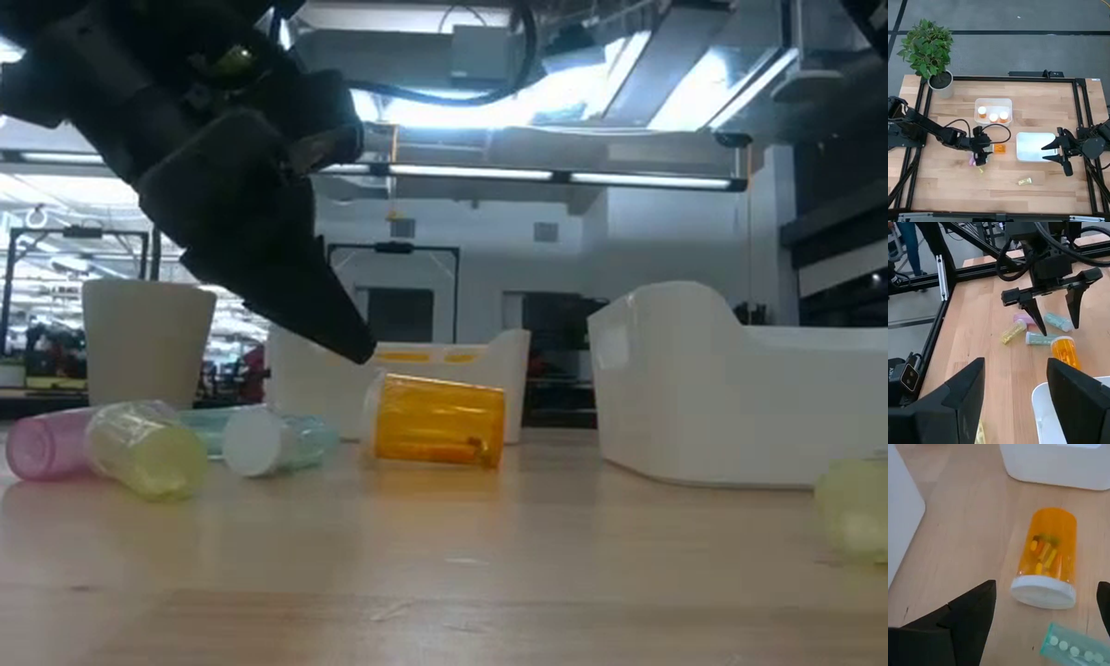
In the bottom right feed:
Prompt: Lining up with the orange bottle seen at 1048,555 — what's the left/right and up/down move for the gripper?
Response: right 0.003 m, up 0.007 m

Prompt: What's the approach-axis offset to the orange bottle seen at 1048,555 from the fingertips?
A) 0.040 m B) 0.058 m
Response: A

